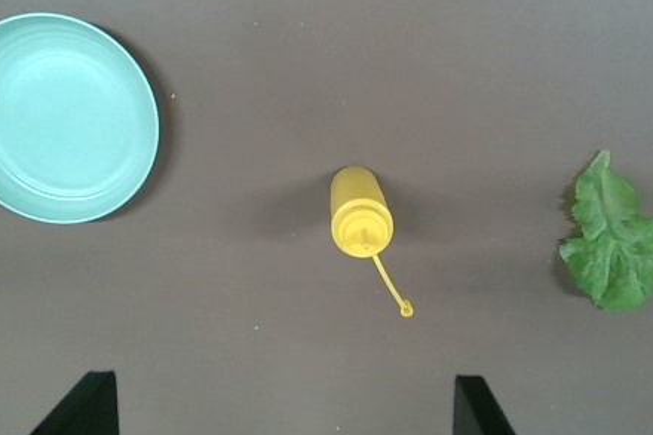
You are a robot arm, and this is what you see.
Seen from the wrist camera, the yellow squeeze bottle is offset from the fingertips by 39 mm to the right.
The forward distance from the fingertips along the approach axis to the yellow squeeze bottle is 267 mm.
